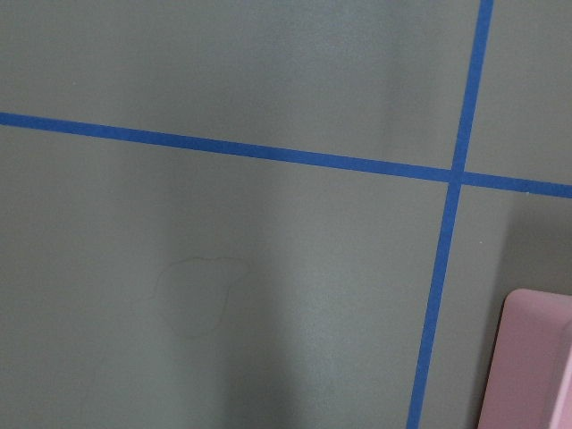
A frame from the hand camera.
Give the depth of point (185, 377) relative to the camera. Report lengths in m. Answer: Approx. 0.35 m
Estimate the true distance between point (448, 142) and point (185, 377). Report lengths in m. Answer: Approx. 0.29 m
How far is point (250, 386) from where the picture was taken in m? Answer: Approx. 0.35 m
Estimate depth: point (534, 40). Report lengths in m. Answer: Approx. 0.31 m
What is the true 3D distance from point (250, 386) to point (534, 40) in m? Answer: Approx. 0.35 m
